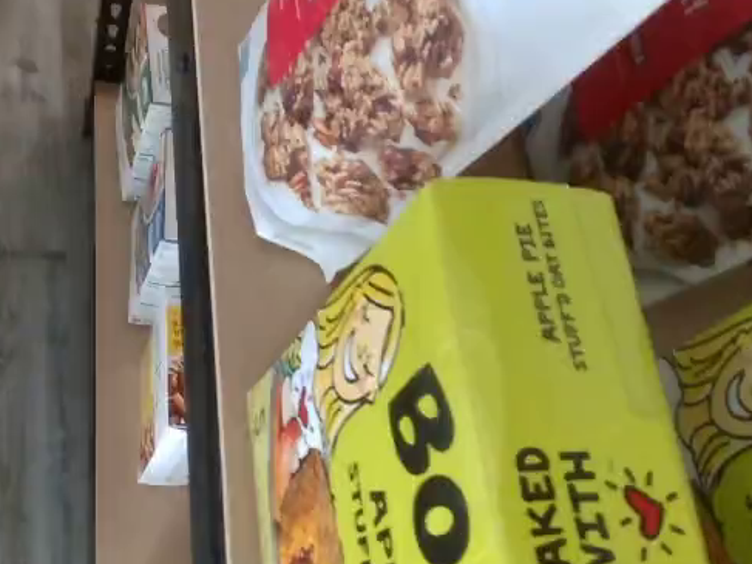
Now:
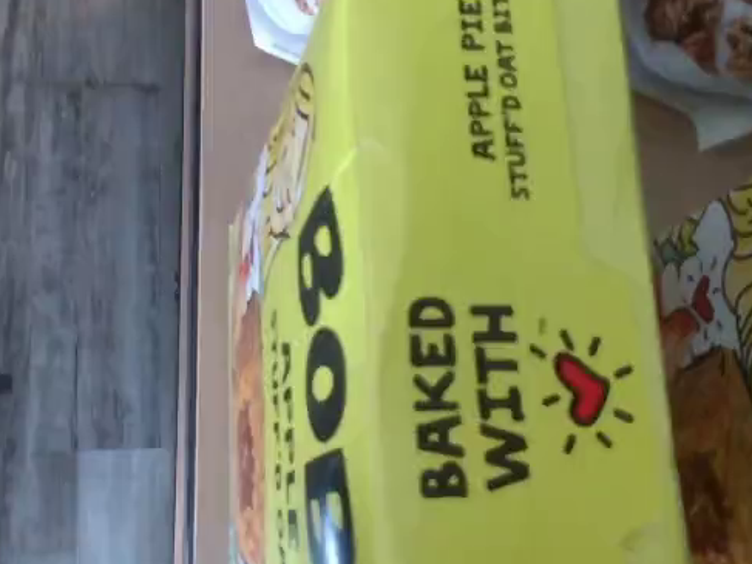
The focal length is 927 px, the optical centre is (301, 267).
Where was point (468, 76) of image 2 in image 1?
[530, 280]
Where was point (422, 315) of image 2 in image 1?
[526, 461]
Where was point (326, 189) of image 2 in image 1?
[427, 365]
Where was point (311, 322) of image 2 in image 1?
[417, 471]
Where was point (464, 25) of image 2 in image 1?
[521, 242]
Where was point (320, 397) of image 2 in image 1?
[437, 532]
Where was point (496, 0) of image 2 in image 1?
[540, 224]
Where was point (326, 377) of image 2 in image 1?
[444, 515]
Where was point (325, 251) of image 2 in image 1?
[431, 414]
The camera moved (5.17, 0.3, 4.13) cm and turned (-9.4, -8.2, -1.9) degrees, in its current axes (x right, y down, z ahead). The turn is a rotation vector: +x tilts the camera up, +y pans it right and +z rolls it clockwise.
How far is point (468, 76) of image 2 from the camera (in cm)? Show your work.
Match in image 1: (530, 280)
Lens distortion: small
With the camera's turn undone = (530, 280) rotated by (9.4, 8.2, 1.9) degrees = (683, 134)
Disparity in x = 683 - 468 = 215 px
Pixels from centre = 683 - 301 = 382 px
Depth = (focal length * move right - pixels from centre * move ahead) / disparity = (927 * 5.17 - 382 * 4.13) / 215 = (4792.59 - 1577.66) / 215 = 3214.93 / 215 = 15.0 cm
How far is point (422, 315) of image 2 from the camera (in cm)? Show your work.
Match in image 1: (526, 461)
Lens distortion: small
With the camera's turn undone = (526, 461) rotated by (9.4, 8.2, 1.9) degrees = (662, 321)
Disparity in x = 662 - 422 = 240 px
Pixels from centre = 662 - 301 = 361 px
Depth = (focal length * move right - pixels from centre * move ahead) / disparity = (927 * 5.17 - 361 * 4.13) / 240 = (4792.59 - 1490.93) / 240 = 3301.66 / 240 = 13.8 cm
